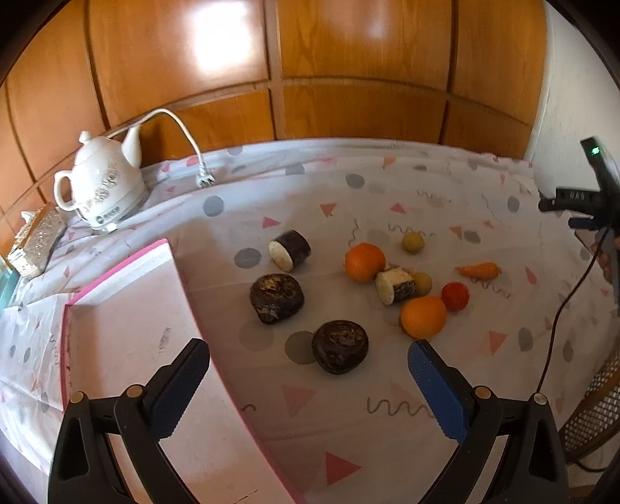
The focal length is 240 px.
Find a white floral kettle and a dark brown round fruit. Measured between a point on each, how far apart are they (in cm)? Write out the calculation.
White floral kettle: pixel (117, 189), depth: about 29.6 cm
Dark brown round fruit: pixel (341, 342), depth: about 16.9 cm
Difference in the image plane: about 40.3 cm
Depth difference = 29.6 - 16.9 = 12.7 cm
Straight-line distance = sqrt(difference in the image plane^2 + depth difference^2) = sqrt(40.3^2 + 12.7^2) = 42.3 cm
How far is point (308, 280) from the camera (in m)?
0.236
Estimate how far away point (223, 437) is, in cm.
13.7
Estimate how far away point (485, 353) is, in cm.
16.9
